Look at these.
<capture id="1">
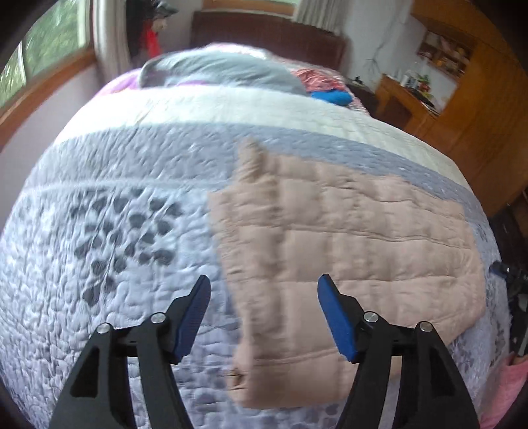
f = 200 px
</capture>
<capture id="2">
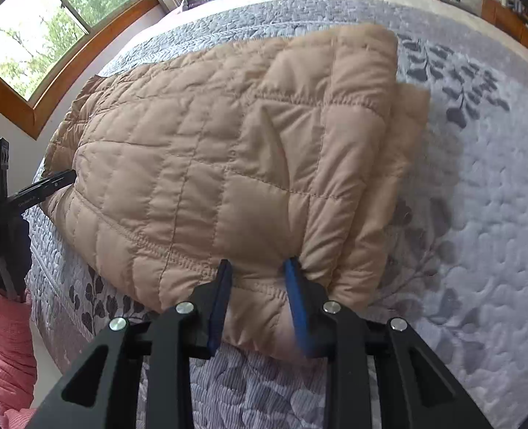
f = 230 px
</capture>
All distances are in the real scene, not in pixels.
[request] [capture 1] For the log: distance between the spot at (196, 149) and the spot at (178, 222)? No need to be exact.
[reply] 5 in
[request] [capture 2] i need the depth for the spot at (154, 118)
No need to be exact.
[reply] 6 in
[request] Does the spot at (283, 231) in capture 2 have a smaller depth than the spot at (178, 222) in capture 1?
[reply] yes
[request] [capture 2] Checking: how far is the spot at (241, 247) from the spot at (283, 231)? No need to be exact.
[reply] 1 in
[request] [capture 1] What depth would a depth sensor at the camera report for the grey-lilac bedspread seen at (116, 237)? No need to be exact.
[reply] 8 in
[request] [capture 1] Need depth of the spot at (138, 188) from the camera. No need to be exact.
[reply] 9 in
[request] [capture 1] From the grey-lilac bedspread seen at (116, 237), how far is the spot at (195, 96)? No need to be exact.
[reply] 15 in
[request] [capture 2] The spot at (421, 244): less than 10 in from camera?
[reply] yes
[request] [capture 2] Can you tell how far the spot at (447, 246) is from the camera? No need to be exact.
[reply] 4 in
